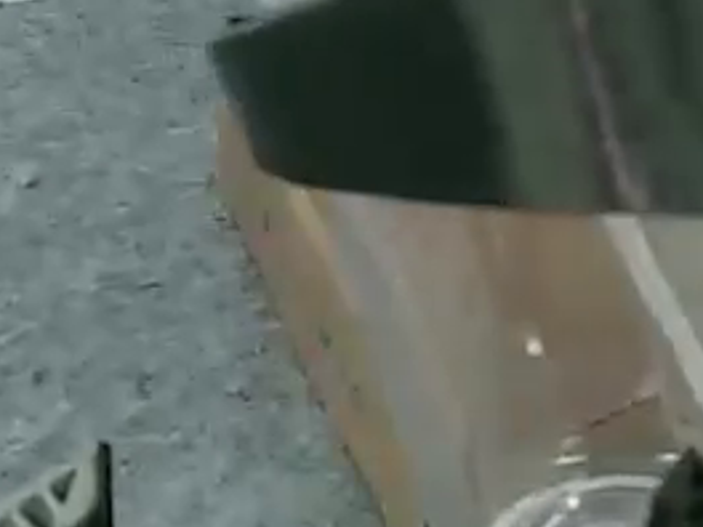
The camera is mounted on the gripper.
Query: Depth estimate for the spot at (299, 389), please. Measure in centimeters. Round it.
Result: Roughly 30 centimeters from the viewpoint.
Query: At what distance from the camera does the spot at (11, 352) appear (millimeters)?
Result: Maybe 303 millimeters.
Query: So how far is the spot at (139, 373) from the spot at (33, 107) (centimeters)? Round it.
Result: I'd say 12 centimeters.
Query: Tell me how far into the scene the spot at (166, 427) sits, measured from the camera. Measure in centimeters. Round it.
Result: It's about 29 centimeters away.
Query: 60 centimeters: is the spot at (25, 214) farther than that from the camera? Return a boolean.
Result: false
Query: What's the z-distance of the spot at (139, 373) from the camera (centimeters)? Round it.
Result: The depth is 30 centimeters.
